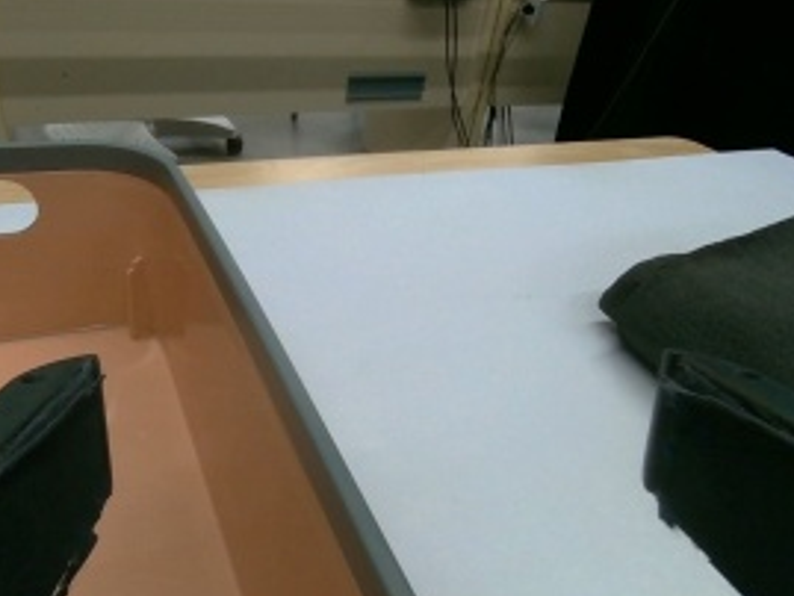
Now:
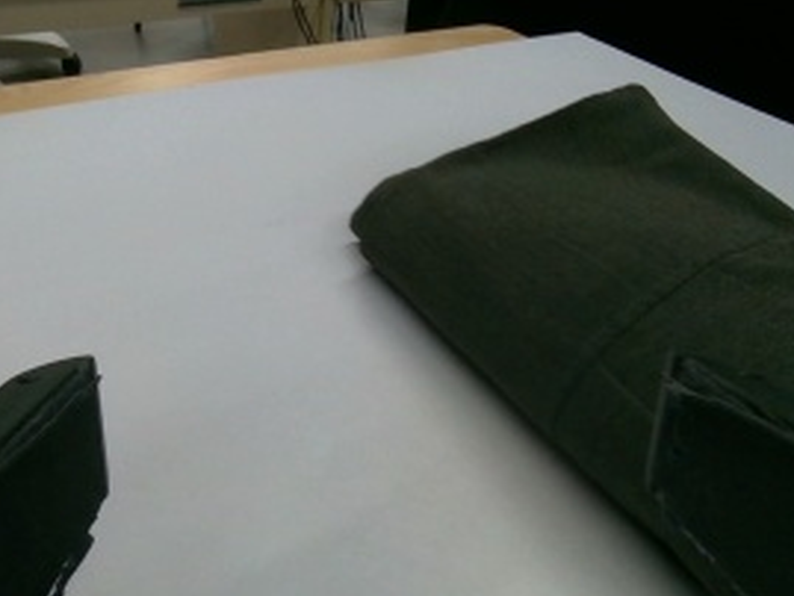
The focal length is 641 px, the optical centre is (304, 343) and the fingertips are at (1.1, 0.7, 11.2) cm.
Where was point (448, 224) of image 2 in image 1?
[720, 311]
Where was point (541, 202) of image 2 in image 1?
out of view
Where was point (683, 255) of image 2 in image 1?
out of view
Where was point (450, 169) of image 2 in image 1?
[710, 261]
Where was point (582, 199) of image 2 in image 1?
out of view
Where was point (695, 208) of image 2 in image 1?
out of view
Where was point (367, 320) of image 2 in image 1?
[623, 391]
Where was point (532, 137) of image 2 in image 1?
[787, 239]
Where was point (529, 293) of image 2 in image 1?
out of view
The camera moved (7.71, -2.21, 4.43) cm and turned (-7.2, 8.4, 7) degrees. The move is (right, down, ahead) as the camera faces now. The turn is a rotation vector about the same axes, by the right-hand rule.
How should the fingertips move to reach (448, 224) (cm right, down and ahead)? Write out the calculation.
Same point in image 1: (720, 311)
Lens distortion: small
Corrected for the turn = (720, 311) rotated by (7.2, -8.4, -7) degrees = (592, 193)
Disparity in x = 592 - 448 = 144 px
Pixels from centre = 592 - 304 = 288 px
Depth = (focal length * move right - pixels from centre * move ahead) / disparity = (641 * 7.71 - 288 * 4.43) / 144 = (4942.11 - 1275.84) / 144 = 3666.27 / 144 = 25.5 cm
Right of the camera = (x - centre x) * depth / focal length = (448 - 304) * 25.5 / 641 = 5.7 cm
Down from the camera = (y - centre y) * depth / focal length = (224 - 343) * 25.5 / 641 = -4.7 cm
Offset = (right, down, depth) - fingertips = (5.7, -4.7, 25.5) - (1.1, 0.7, 11.2) = (4.6, -5.4, 14.3) cm
Would the fingertips close on that exact spot? no
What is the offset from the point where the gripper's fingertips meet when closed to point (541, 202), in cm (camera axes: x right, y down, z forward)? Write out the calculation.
Same point in image 1: out of view, so can't triangulate
Depth ~ 25.9 cm
Right of the camera = (x - centre x) * depth / focal length = (541 - 304) * 25.9 / 641 = 9.6 cm
Down from the camera = (y - centre y) * depth / focal length = (202 - 343) * 25.9 / 641 = -5.7 cm
Offset = (right, down, depth) - fingertips = (9.6, -5.7, 25.9) - (1.1, 0.7, 11.2) = (8.5, -6.4, 14.7) cm
Would the fingertips close on that exact spot? no
